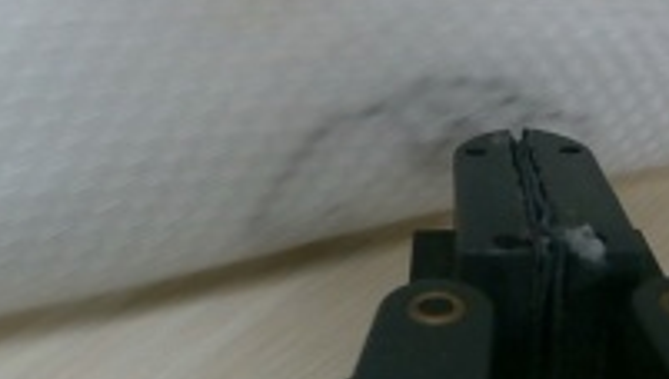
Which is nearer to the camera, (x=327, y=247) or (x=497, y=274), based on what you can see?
(x=497, y=274)

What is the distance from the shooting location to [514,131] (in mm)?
109

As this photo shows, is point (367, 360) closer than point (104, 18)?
Yes

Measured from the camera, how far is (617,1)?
0.320 ft

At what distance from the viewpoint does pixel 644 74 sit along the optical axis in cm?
10.6

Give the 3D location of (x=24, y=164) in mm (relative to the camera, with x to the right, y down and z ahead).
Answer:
(-37, -3, 97)

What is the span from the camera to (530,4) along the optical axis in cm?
9.7

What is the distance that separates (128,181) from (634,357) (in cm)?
6.7

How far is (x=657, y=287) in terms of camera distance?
65mm

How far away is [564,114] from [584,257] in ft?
0.150

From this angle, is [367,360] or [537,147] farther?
[537,147]

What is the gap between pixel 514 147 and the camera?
3.68 inches

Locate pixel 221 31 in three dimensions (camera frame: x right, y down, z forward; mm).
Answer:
(-14, -20, 93)

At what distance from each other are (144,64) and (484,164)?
0.044 metres

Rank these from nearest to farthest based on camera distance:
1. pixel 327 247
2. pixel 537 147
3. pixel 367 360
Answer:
pixel 367 360, pixel 537 147, pixel 327 247

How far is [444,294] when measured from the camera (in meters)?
0.067

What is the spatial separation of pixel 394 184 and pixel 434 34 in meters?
0.024

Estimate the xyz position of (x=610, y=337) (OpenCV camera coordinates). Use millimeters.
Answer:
(28, 15, 71)

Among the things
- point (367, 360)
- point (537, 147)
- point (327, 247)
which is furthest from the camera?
point (327, 247)

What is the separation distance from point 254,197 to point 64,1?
35 millimetres

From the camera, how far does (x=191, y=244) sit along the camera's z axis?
0.109 meters

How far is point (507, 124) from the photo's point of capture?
10.7 centimetres

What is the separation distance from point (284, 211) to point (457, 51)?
0.034 metres
